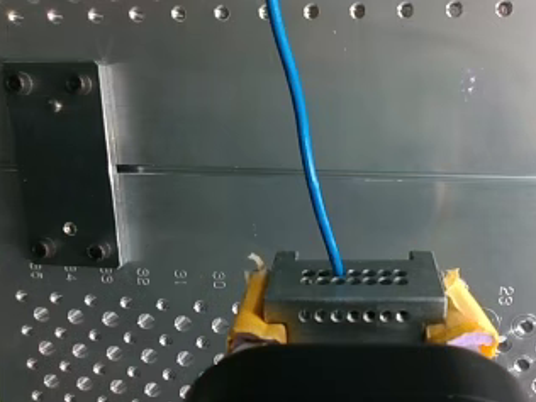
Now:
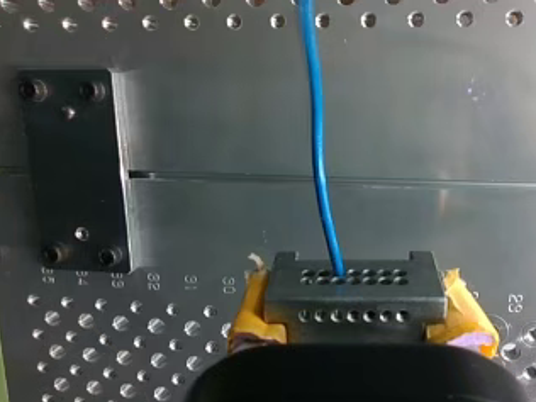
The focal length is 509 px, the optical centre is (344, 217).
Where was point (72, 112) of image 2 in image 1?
[58, 106]
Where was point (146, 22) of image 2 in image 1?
[133, 14]
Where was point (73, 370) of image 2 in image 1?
[63, 366]
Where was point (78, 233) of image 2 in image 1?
[66, 228]
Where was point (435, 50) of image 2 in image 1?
[424, 41]
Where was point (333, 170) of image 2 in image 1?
[323, 164]
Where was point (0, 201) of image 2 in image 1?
out of view
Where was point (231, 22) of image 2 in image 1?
[219, 14]
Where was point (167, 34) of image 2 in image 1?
[154, 26]
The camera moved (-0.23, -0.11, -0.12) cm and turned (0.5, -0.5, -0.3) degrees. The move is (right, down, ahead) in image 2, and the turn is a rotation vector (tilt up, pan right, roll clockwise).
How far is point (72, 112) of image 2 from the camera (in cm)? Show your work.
Match in image 1: (58, 106)
Lens distortion: small
Without the rotation = (58, 106) rotated by (-0.5, 0.5, 0.3) degrees = (65, 110)
Disparity in x = 65 - 72 = -7 px, too small to triangulate
Estimated depth: about 24.3 cm
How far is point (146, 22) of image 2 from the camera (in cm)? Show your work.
Match in image 1: (133, 14)
Lens distortion: small
Without the rotation = (133, 14) rotated by (-0.5, 0.5, 0.3) degrees = (140, 19)
Disparity in x = 140 - 146 = -6 px, too small to triangulate
Estimated depth: about 23.3 cm
